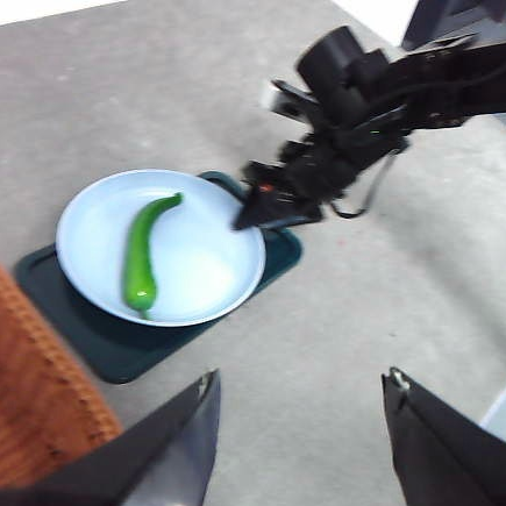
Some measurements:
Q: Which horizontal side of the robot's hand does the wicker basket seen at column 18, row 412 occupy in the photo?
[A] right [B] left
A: B
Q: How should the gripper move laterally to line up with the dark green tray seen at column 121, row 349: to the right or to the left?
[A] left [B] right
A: A
